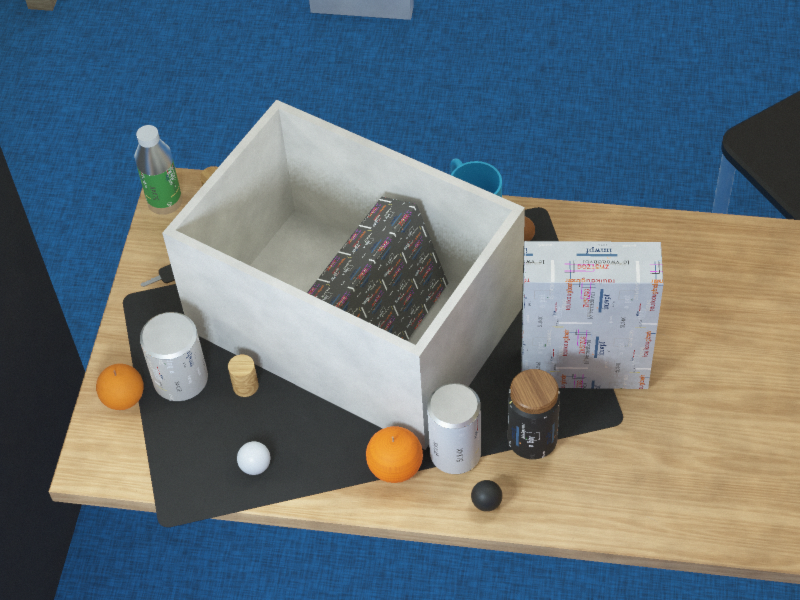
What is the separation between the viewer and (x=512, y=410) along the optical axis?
2005mm

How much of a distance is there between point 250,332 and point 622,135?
1552 mm

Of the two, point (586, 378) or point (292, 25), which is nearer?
point (586, 378)

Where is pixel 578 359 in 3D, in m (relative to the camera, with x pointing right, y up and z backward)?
(0.231, -0.077, -2.083)

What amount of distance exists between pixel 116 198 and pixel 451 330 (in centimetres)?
160.5

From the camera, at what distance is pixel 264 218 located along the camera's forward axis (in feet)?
7.410

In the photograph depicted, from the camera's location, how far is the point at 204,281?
2082 millimetres

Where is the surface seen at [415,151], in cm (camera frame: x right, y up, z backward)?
(3.3, 31.9, -346.2)

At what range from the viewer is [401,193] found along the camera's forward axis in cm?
215.0

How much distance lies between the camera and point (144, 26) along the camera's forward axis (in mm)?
3720

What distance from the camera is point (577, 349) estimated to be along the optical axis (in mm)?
2064

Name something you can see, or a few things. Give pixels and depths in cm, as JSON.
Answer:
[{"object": "can", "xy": [454, 428], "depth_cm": 197.5}, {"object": "ball", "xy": [253, 458], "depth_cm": 205.4}]

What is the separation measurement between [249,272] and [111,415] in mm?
311

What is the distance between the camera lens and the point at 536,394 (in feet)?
6.524

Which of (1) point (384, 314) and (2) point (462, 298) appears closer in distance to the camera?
(2) point (462, 298)

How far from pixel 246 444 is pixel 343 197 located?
387 mm

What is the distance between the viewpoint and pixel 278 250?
90.30 inches
